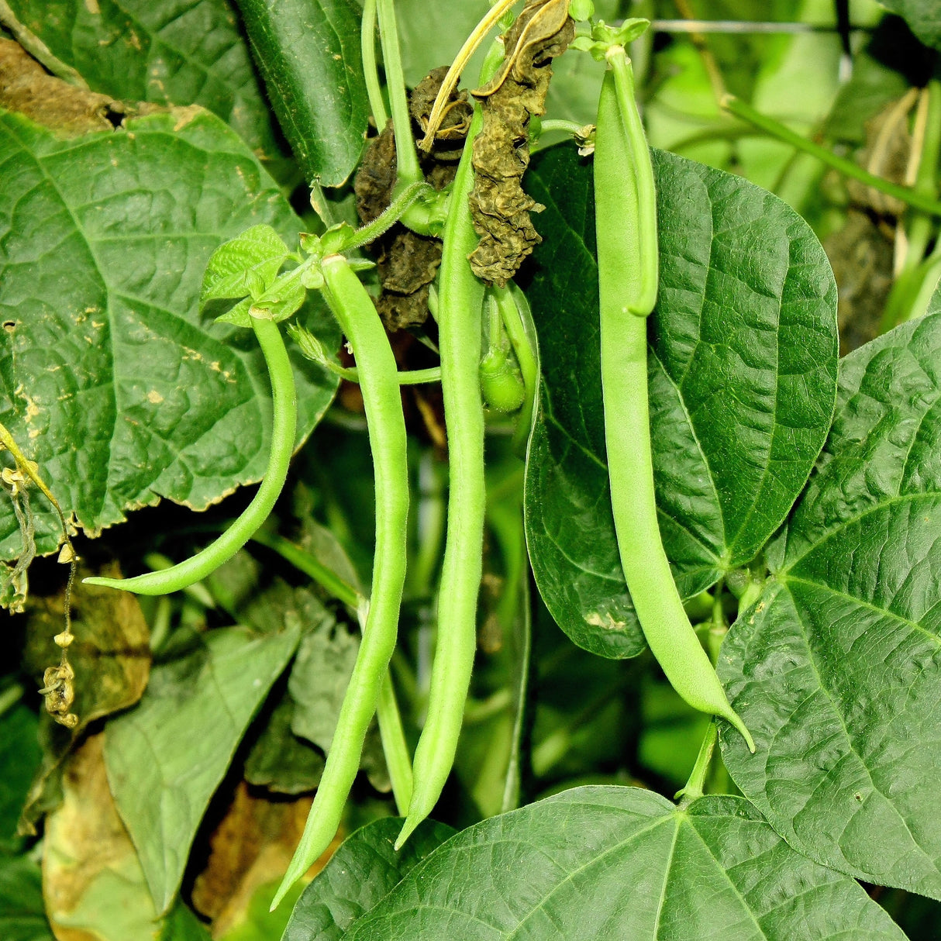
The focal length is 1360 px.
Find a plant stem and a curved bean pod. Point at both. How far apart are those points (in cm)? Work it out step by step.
Plant stem: at (385, 690), depth ≈ 28.1 cm
Curved bean pod: at (457, 499), depth ≈ 24.0 cm
Offset across the image ≈ 4.3 cm
Depth offset = 28.1 - 24.0 = 4.1 cm
Distance = √(offset across the image² + depth offset²) = √(4.3² + 4.1²) = 5.9 cm
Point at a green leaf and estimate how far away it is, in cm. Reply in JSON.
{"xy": [695, 387], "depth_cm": 26.1}
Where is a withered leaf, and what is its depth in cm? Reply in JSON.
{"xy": [92, 668], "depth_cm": 29.3}
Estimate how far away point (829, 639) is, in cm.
25.0
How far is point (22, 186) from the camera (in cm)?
26.3
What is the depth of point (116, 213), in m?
0.268
